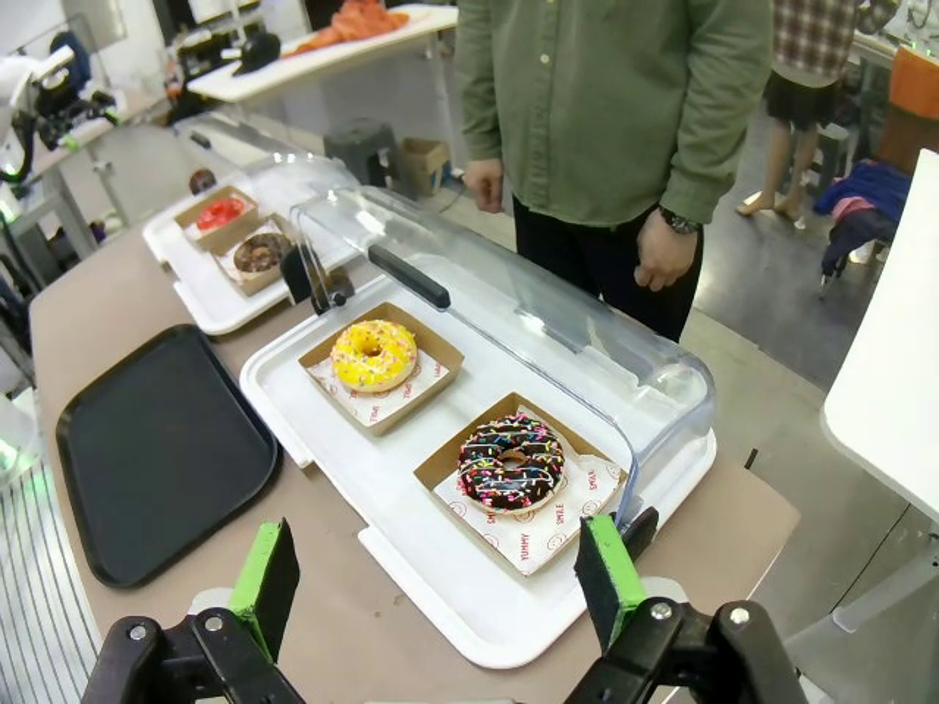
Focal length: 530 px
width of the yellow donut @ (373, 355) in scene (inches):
3.6
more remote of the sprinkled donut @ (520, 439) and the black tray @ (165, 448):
black tray
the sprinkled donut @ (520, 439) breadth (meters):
0.089
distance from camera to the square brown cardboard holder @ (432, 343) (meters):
0.586
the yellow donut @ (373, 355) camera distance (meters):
0.581
